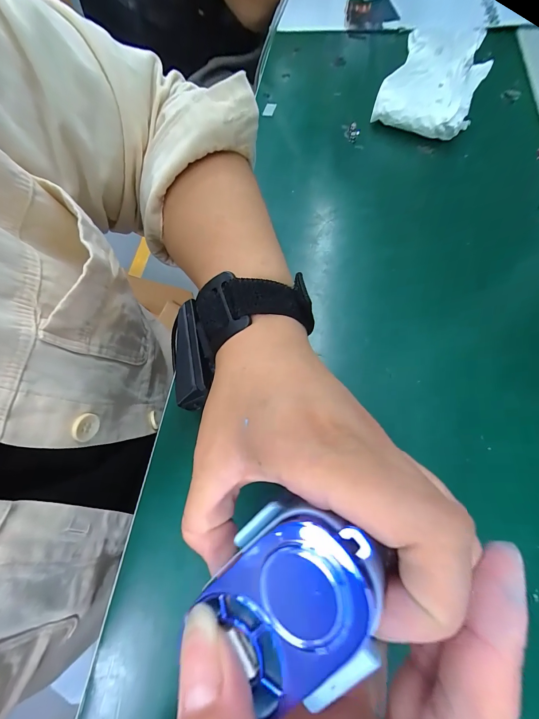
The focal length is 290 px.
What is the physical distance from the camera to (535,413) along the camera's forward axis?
0.423m

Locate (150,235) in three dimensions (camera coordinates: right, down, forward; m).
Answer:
(-0.086, -0.090, 0.210)

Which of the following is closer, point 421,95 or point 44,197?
point 44,197

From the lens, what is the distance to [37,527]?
140mm

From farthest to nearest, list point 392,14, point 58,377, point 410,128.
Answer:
point 392,14, point 410,128, point 58,377

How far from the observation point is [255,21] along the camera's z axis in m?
0.448

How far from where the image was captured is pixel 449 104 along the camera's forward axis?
0.900 ft

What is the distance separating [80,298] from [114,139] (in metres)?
0.111

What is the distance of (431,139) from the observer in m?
0.278

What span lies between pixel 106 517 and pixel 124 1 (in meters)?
0.829

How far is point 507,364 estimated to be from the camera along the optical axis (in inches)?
16.64

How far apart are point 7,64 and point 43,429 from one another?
0.174m

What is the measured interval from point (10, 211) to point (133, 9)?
688mm

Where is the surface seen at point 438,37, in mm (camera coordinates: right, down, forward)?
(147, -281, 253)

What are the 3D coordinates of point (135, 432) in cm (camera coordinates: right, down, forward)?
(-9.7, 5.3, 20.9)

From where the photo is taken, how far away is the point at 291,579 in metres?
0.082

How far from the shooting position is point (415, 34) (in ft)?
0.821

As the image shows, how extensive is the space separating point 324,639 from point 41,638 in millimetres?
170

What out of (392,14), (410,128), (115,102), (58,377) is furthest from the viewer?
(392,14)

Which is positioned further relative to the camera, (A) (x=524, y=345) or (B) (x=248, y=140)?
(A) (x=524, y=345)

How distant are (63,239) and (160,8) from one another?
640 millimetres

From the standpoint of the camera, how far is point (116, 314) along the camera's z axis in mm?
177

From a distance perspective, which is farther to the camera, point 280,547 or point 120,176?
point 120,176
